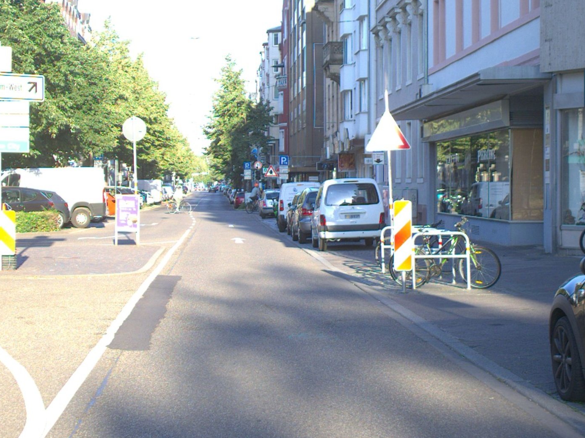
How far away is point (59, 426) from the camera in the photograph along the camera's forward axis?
931 cm

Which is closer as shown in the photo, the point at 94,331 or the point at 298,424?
the point at 298,424

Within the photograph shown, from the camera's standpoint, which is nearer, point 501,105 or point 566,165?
point 566,165

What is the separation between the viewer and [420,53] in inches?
2065

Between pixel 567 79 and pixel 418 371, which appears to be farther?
pixel 567 79

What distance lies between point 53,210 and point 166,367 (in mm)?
34298

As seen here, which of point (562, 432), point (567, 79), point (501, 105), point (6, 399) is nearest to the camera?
point (562, 432)

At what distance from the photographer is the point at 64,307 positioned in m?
18.1

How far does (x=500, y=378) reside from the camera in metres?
12.0

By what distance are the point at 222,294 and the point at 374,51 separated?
43965 millimetres

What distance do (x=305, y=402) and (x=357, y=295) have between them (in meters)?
11.0

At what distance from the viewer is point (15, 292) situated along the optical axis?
20.3m

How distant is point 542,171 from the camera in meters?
33.9

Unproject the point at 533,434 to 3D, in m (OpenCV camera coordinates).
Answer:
(1.53, 1.36, 9.27)

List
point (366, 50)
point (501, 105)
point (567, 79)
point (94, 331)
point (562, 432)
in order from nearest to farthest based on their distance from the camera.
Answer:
1. point (562, 432)
2. point (94, 331)
3. point (567, 79)
4. point (501, 105)
5. point (366, 50)

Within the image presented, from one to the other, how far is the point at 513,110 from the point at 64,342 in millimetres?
21221

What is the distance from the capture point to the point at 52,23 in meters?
55.6

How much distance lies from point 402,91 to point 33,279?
118ft

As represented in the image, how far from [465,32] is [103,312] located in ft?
88.1

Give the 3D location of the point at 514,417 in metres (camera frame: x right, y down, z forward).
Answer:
(1.50, 1.33, 9.87)

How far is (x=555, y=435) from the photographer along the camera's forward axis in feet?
30.1

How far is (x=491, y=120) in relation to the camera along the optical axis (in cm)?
3696

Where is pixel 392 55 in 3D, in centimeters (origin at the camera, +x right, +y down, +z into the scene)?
(426, -698, 6211)
